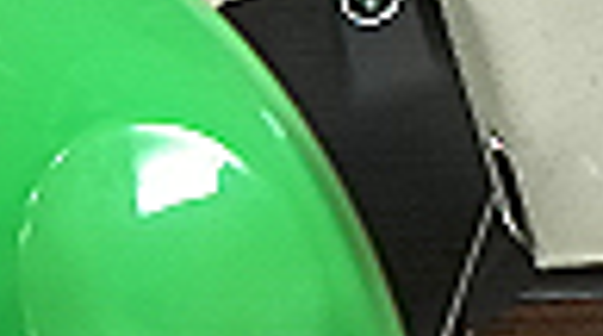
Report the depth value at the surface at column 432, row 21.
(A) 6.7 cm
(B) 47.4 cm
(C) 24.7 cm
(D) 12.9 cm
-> B
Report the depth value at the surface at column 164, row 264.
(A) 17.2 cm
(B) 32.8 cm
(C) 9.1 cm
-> A
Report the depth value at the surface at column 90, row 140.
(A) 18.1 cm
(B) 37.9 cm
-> A
